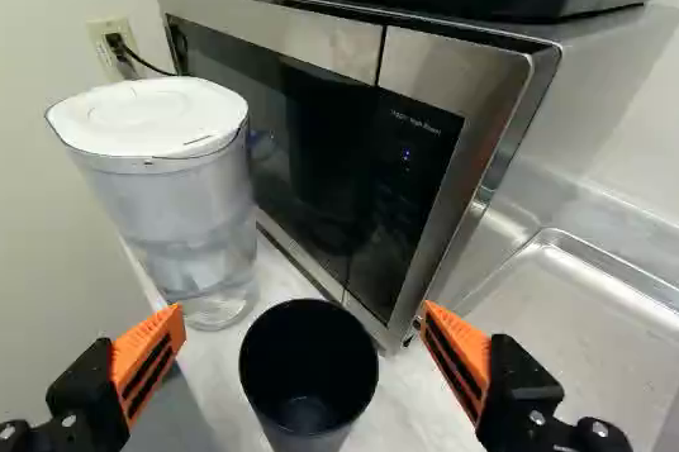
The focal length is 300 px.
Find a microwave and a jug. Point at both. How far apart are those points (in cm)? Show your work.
Microwave: pixel (390, 158), depth ≈ 21.5 cm
Jug: pixel (181, 205), depth ≈ 23.2 cm
Offset across the image ≈ 15.9 cm
Depth offset = 23.2 - 21.5 = 1.7 cm
Total distance = sqrt(offset across the image^2 + depth offset^2) = sqrt(15.9^2 + 1.7^2) = 16.0 cm
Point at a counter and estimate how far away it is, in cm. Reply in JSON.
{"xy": [422, 450], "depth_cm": 29.0}
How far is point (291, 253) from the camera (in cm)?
43.5
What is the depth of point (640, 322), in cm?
39.1
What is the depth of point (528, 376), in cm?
10.9
